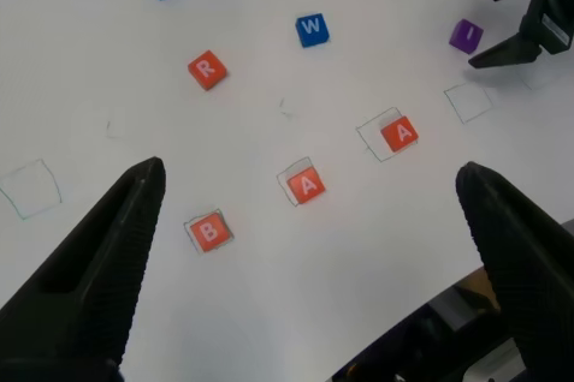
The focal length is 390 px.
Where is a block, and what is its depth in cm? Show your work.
Pixel: (206, 67)
Endpoints: (198, 58), (218, 82)
Apparent size = √((218 − 198)² + (82 − 58)²) = 31 px
Physical size ≈ 3.3 cm
Depth = focal length × physical size / apparent size = 390 × 3.3 / 31 = 41.5 cm
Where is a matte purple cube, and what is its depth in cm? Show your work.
Pixel: (468, 33)
Endpoints: (460, 49), (473, 24)
Apparent size = √((473 − 460)² + (49 − 24)²) = 28 px
Physical size ≈ 3.4 cm
Depth = focal length × physical size / apparent size = 390 × 3.4 / 28 = 47.4 cm
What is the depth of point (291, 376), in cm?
39.7
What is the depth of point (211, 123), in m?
0.420
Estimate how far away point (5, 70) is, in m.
0.396
